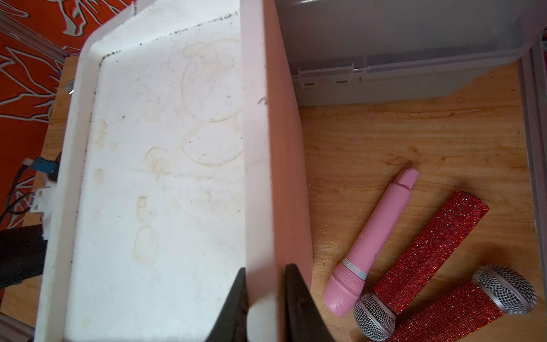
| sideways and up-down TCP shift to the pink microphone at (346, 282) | Right by 11 cm, down by 18 cm. |
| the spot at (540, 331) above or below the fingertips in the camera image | Below. |
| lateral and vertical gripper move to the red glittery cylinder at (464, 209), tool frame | Right by 26 cm, down by 8 cm. |
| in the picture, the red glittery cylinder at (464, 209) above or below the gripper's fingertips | Above. |
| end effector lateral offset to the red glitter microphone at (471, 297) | Right by 26 cm. |
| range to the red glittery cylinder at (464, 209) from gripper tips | 31 cm. |
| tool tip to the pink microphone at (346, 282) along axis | 12 cm. |
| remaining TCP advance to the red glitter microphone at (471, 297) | 9 cm. |
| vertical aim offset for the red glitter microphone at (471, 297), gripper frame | Down by 16 cm. |
